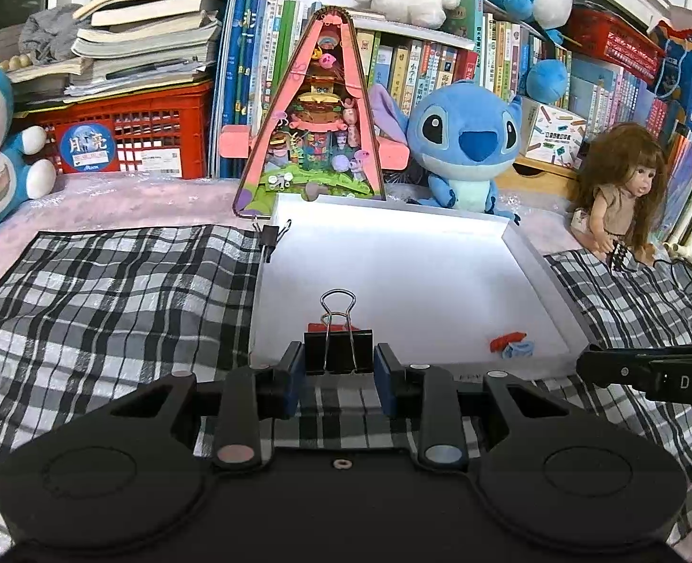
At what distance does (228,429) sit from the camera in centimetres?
6.7

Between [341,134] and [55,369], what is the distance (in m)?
0.361

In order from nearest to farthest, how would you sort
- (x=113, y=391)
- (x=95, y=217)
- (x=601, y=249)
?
1. (x=113, y=391)
2. (x=95, y=217)
3. (x=601, y=249)

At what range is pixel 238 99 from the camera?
40.6cm

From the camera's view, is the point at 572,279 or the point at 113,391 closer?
the point at 113,391

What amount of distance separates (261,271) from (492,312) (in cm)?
22.0

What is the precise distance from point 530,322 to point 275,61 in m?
0.425

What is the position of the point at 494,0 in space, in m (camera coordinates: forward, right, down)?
(0.404, 0.244, -0.451)

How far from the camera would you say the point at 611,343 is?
0.306 m

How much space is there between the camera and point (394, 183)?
50.3 cm

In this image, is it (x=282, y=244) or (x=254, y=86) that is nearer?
(x=282, y=244)

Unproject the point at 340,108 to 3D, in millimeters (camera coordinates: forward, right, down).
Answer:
(351, -6, -186)

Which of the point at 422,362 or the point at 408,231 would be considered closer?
the point at 422,362

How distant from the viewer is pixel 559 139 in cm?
48.6

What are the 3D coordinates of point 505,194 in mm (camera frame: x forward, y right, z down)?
(519, 258, -137)

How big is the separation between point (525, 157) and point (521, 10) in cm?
24.9

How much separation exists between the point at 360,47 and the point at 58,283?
46.0 cm

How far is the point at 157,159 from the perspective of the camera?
417 millimetres

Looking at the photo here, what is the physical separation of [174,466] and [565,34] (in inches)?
31.06

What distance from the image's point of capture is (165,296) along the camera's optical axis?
0.266 m

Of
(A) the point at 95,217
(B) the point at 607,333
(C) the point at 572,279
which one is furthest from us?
(C) the point at 572,279

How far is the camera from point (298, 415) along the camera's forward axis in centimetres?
22.2

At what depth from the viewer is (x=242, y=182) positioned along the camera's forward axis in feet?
1.224
